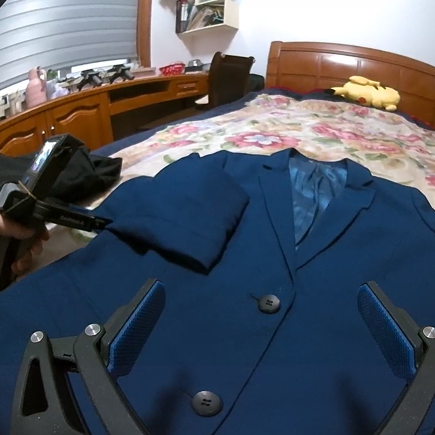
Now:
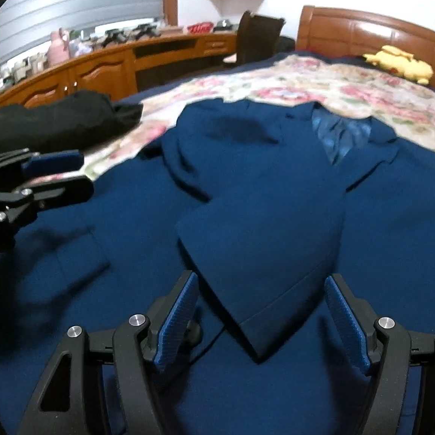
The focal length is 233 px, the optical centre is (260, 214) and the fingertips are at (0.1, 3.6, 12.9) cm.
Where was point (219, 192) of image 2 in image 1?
[201, 254]
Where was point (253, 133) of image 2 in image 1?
[232, 191]
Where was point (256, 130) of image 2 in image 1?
[236, 187]
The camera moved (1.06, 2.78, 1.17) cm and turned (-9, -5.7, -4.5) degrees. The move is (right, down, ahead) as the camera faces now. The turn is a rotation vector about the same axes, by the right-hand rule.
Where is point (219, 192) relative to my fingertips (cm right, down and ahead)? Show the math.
Match in image 1: (201, 254)
Lens distortion: too large to triangulate
Depth by eye ≈ 20.2 cm
Right of the camera = (x − centre x) × depth / focal length = (219 − 260) × 20.2 / 233 = -3.6 cm
Down from the camera = (y − centre y) × depth / focal length = (192 − 214) × 20.2 / 233 = -1.9 cm
From the fingertips = (right, down, depth) − fingertips = (-3.6, -1.9, 20.2) − (0.1, 3.6, 12.9) = (-3.7, -5.5, 7.3) cm
Is that point where the fingertips would close? no
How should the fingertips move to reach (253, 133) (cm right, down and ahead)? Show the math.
Match in image 1: (232, 191)
Lens distortion: too large to triangulate
Depth by eye ≈ 28.5 cm
Right of the camera ≈ -1.0 cm
Down from the camera ≈ -10.3 cm
From the fingertips = (right, down, depth) − fingertips = (-1.0, -10.3, 28.5) − (0.1, 3.6, 12.9) = (-1.1, -13.9, 15.6) cm
Is that point where the fingertips would close? no
